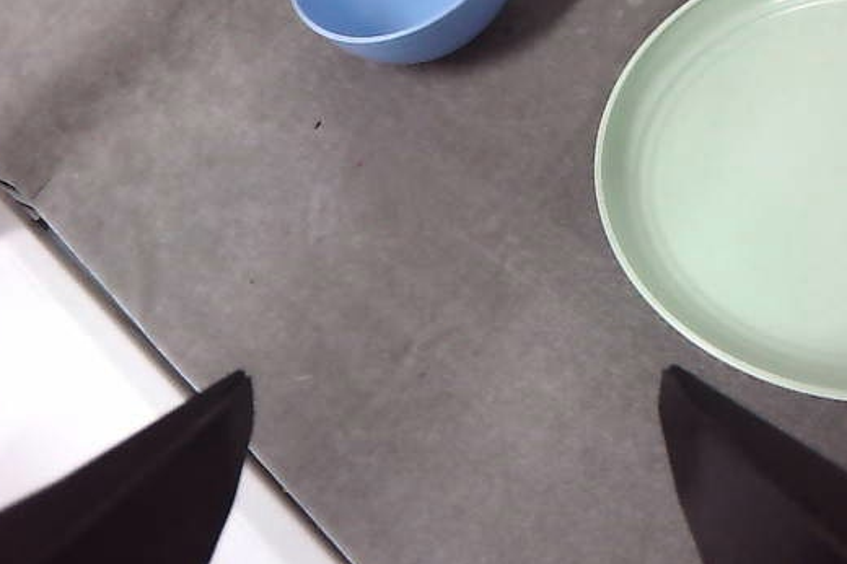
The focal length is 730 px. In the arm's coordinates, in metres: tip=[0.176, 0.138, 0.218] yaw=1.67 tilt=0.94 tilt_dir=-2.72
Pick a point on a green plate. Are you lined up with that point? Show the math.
Green plate: at (800, 167)
Where the gripper would land if lowered straight down: (657, 524)
Error right in the picture ≈ 0.078 m
Error up in the picture ≈ 0.139 m
Picture right, in the arm's axes = (cos(yaw), sin(yaw)) = (cos(1.67), sin(1.67)) = (-0.099, 0.995)
Picture up, in the arm's axes = (-sin(yaw), cos(yaw)) = (-0.995, -0.099)
Move = error right · picture right + error up · picture up = 0.078 · (-0.099, 0.995) + 0.139 · (-0.995, -0.099) = (-0.146, 0.064) m
New position = tip + move = (0.176, 0.138) + (-0.146, 0.064) = (0.030, 0.202) m
Distance to move = √((-0.146)² + 0.064²) = 0.159 m
Lined up (within 0.02 m)? 0.159 ≥ 0.02, so no
